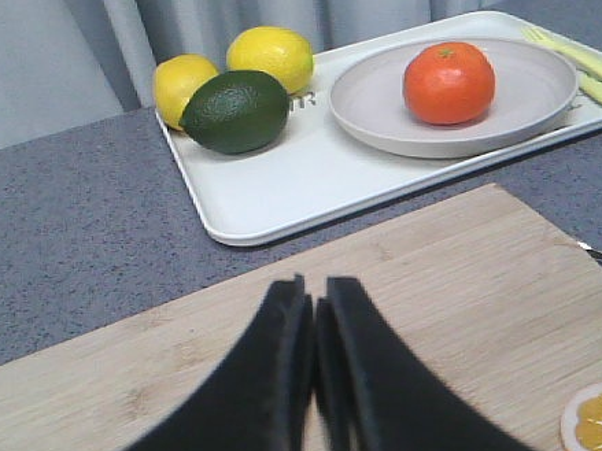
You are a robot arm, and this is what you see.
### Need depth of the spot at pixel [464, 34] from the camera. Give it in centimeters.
67.6 cm

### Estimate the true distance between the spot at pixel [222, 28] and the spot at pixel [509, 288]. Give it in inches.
16.7 in

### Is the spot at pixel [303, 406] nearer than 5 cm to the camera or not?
no

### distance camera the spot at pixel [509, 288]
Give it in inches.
14.0 in

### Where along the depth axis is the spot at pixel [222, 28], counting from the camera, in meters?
0.662 m

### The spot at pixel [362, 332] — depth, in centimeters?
9.3 cm

